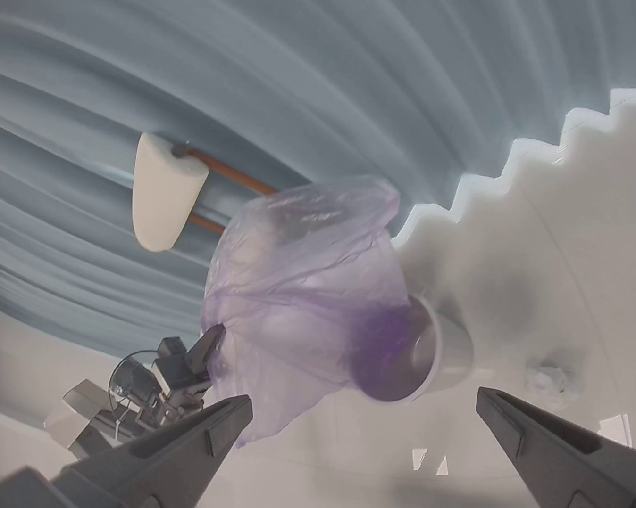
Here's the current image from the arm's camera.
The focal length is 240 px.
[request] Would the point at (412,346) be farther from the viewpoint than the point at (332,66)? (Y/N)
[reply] Y
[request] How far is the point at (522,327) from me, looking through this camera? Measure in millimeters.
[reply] That's 402 millimetres.
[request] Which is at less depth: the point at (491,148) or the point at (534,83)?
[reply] The point at (534,83) is the nearer one.
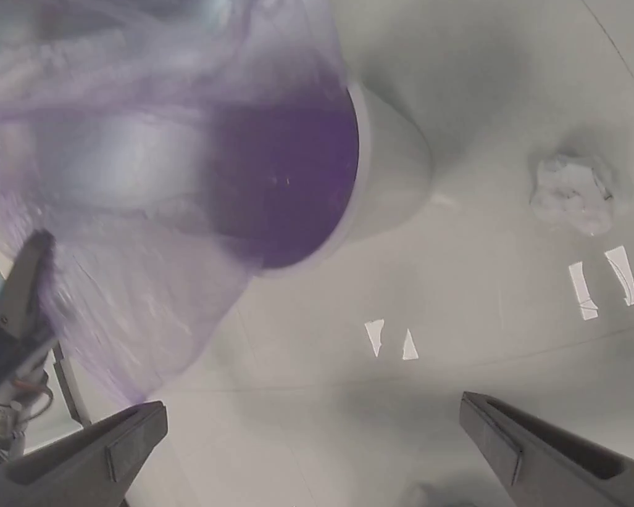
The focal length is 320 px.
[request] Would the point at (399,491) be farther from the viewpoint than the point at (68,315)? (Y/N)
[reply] Y
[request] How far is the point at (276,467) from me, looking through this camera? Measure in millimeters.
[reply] That's 718 millimetres.
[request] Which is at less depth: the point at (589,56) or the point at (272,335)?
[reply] The point at (589,56) is the nearer one.
